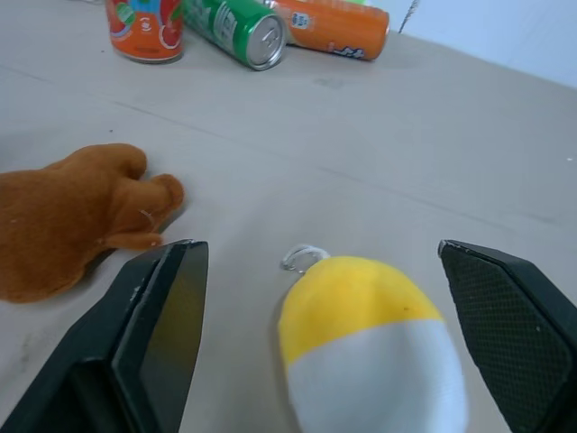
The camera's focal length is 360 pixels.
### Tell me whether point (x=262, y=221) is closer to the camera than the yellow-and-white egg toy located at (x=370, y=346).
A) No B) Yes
A)

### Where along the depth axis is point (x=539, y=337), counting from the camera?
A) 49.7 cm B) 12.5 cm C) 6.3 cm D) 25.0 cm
C)

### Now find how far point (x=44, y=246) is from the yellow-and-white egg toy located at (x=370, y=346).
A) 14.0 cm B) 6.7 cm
A)

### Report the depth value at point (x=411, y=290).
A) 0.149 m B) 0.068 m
A)

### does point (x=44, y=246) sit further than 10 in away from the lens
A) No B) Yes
A)

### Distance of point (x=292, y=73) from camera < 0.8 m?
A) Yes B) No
A)

